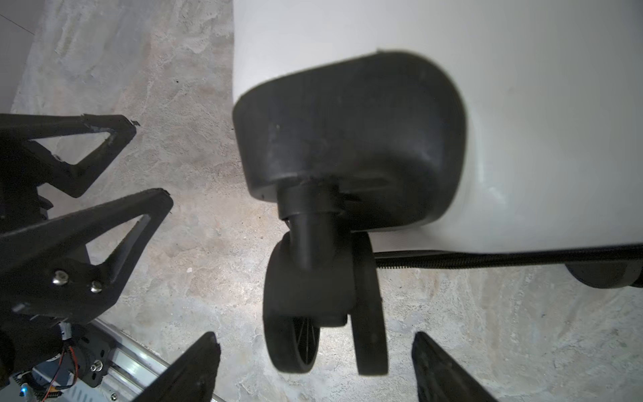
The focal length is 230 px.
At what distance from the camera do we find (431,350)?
0.078m

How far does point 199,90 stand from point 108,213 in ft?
0.838

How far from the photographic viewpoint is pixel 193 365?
2.94 inches

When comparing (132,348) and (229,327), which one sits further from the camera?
(132,348)

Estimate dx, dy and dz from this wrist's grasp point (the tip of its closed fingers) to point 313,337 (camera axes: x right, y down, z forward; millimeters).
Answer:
(3, 2, 11)

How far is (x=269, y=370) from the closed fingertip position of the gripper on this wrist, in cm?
25.5

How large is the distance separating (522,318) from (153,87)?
559 mm

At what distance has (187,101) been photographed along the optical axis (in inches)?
12.92

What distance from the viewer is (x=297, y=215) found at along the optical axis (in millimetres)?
72

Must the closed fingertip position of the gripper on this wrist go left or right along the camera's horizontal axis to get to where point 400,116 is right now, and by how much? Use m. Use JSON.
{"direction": "right", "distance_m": 0.025}

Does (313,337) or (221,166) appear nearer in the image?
(313,337)

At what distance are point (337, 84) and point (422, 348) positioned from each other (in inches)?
3.49

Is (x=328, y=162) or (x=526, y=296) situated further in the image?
(x=526, y=296)

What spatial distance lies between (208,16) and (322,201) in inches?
15.57

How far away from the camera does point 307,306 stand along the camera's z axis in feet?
0.252

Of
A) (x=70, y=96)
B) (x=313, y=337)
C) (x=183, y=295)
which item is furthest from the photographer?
(x=70, y=96)

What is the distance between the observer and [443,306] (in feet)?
0.864

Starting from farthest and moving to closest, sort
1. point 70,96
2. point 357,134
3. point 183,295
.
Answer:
point 70,96
point 183,295
point 357,134

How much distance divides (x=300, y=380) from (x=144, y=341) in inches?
9.44

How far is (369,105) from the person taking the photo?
0.061m

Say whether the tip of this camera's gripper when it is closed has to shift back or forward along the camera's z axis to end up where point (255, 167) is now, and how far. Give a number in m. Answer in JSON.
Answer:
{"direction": "back", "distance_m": 0.024}

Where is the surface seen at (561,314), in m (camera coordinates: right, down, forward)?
(0.272, 0.098, 0.242)

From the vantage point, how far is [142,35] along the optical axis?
34.4cm

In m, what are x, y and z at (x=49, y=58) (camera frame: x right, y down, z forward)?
(-0.435, -0.250, 0.378)

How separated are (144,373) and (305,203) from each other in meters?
0.421

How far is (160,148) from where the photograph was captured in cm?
33.6

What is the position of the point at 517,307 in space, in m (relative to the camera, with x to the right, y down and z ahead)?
(0.232, 0.094, 0.250)
